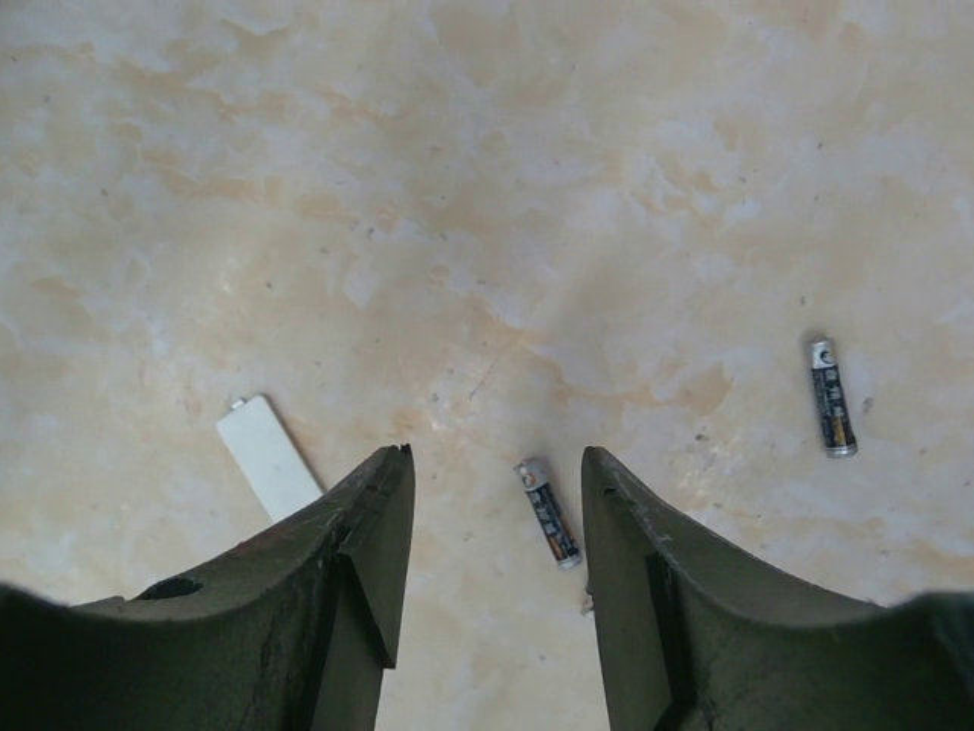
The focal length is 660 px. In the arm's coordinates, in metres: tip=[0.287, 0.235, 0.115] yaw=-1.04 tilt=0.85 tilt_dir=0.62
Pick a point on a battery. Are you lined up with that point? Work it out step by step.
Battery: pixel (534, 475)
Going straight down, the gripper lands at: (523, 418)
Gap right in the image ≈ 0.004 m
Gap up in the image ≈ -0.021 m
Image right, in the arm's axes = (cos(yaw), sin(yaw)) = (cos(-1.04), sin(-1.04)) = (0.506, -0.862)
Image up, in the arm's axes = (-sin(yaw), cos(yaw)) = (0.862, 0.506)
Move = gap right * image right + gap up * image up = 0.004 * (0.506, -0.862) + (-0.021) * (0.862, 0.506) = (-0.016, -0.014) m
Target = tip + move = (0.287, 0.235) + (-0.016, -0.014) = (0.271, 0.221) m
Distance to move = sqrt((-0.016)^2 + (-0.014)^2) = 0.021 m
Lined up (within 0.02 m)? 0.021 >= 0.02, so no
